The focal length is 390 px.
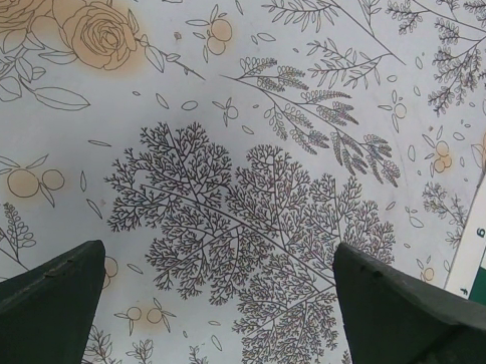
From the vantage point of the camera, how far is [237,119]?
181mm

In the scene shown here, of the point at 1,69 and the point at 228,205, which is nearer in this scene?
the point at 1,69

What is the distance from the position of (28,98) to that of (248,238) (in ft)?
0.361

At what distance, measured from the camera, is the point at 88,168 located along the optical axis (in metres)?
0.156

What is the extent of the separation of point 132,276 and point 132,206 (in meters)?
0.031

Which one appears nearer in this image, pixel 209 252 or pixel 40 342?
pixel 40 342

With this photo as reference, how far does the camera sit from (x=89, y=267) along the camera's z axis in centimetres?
13.1

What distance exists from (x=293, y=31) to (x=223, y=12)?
1.41 inches

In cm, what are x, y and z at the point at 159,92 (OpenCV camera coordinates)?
(-3.6, -3.8, 16.7)

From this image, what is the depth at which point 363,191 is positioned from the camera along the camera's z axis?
209 mm

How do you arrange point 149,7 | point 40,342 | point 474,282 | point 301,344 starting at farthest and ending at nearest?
point 474,282
point 301,344
point 149,7
point 40,342

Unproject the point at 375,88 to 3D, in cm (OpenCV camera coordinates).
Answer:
(6.9, -4.9, 21.1)

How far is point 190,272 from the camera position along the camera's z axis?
0.173 metres

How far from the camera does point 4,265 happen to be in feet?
0.474

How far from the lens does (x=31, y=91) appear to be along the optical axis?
148 millimetres

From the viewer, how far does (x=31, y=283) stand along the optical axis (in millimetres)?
96

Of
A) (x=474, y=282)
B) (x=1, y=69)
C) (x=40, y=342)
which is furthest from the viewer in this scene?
(x=474, y=282)

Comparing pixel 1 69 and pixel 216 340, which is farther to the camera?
pixel 216 340

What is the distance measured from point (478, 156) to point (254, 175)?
0.146m

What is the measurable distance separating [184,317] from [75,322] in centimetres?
6.2

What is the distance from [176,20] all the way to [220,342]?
14.6 centimetres

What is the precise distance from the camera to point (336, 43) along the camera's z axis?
0.201m

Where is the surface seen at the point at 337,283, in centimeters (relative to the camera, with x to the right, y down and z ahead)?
(3.4, 3.7, 14.2)
